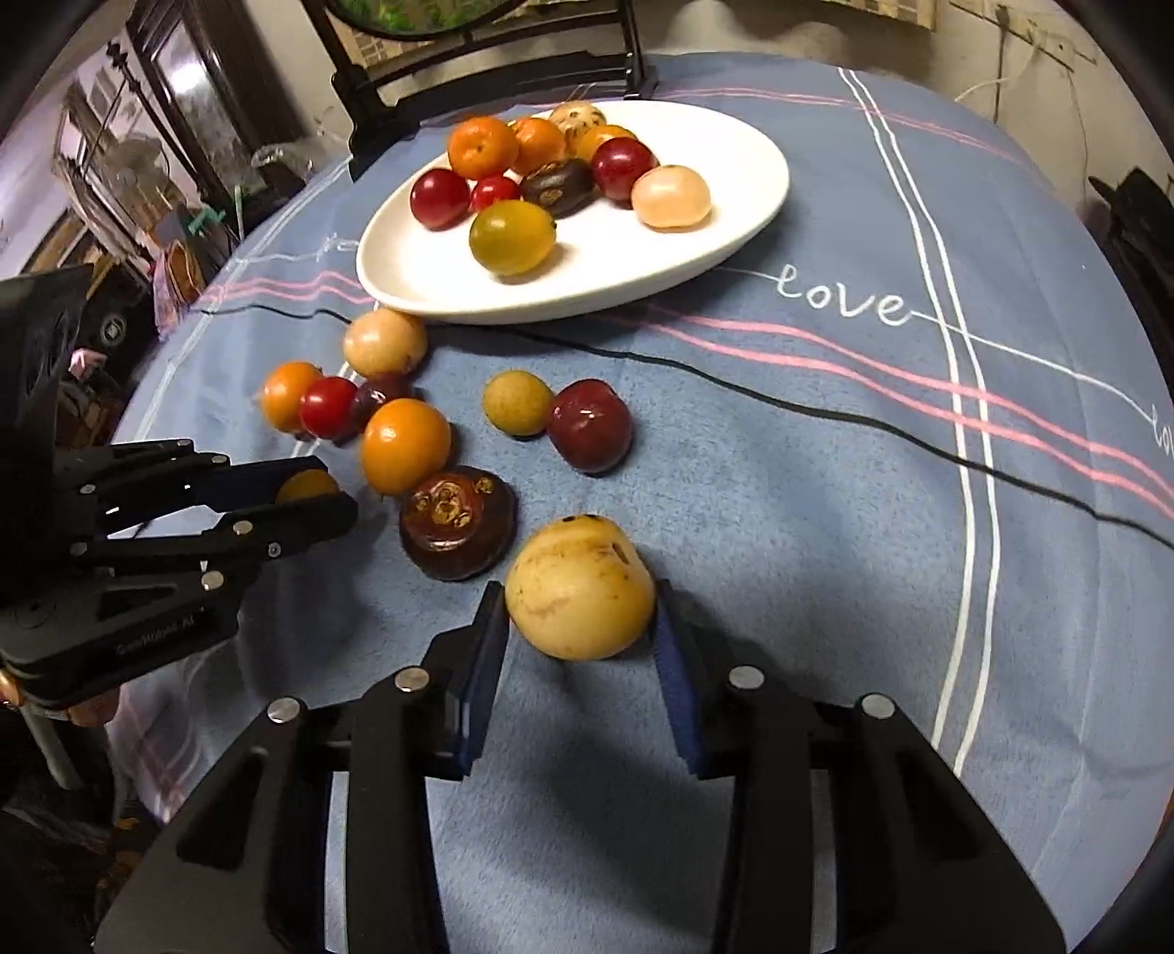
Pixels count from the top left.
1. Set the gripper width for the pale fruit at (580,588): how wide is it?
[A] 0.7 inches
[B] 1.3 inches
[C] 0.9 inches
B
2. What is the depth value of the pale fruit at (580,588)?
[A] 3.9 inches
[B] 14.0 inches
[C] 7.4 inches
A
